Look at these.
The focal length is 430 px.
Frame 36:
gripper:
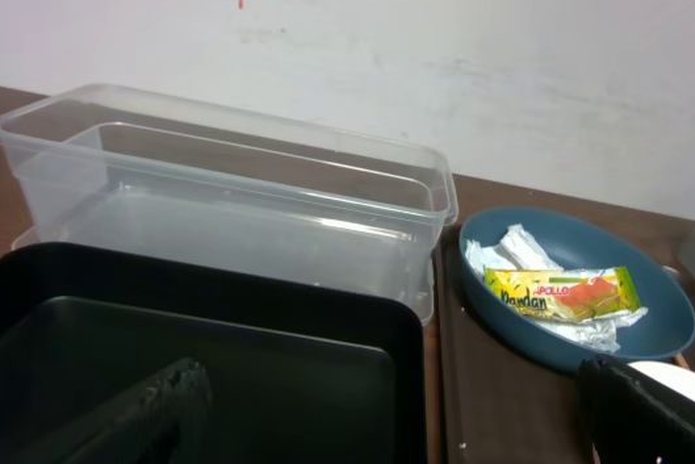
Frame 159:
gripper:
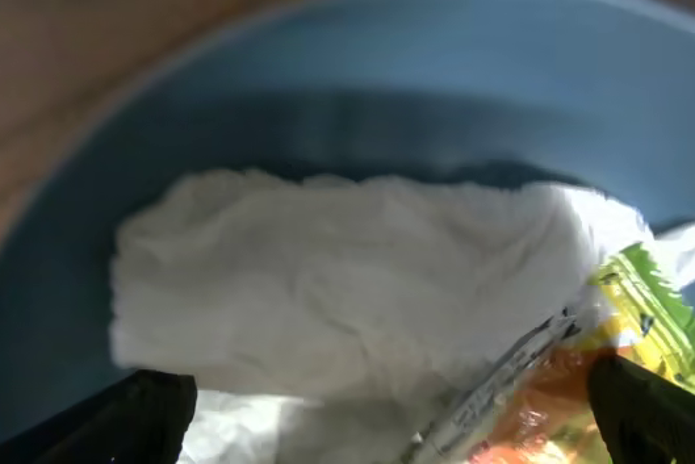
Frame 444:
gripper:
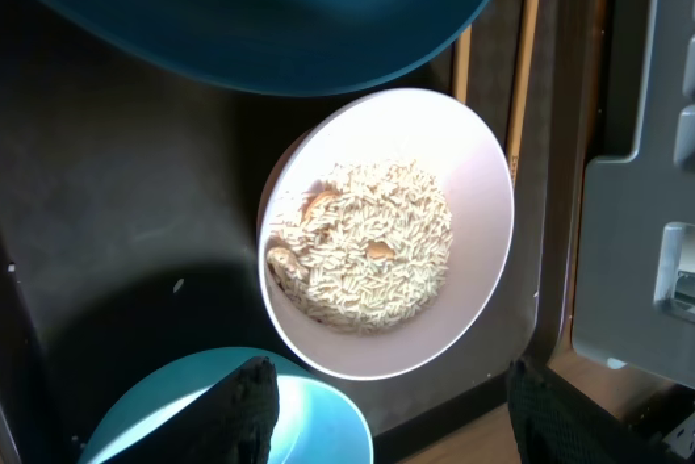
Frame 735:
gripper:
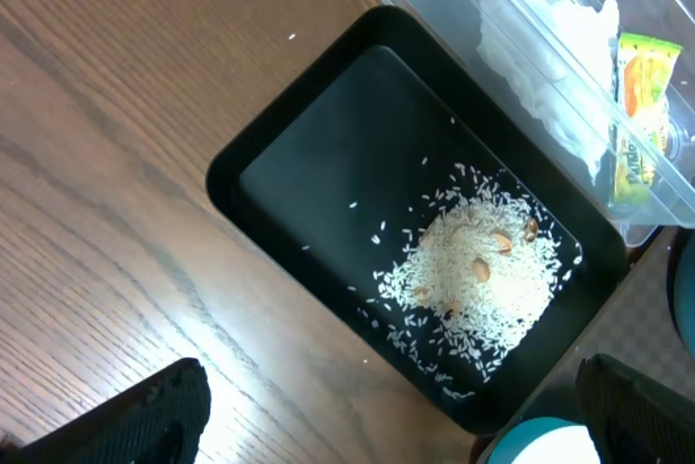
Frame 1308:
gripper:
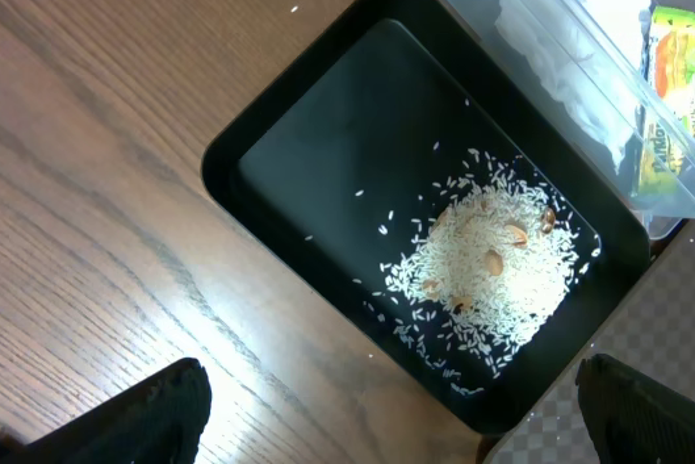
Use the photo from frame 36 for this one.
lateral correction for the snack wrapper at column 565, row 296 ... Right
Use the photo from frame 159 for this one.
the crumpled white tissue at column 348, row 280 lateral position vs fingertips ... Left 0.9 centimetres
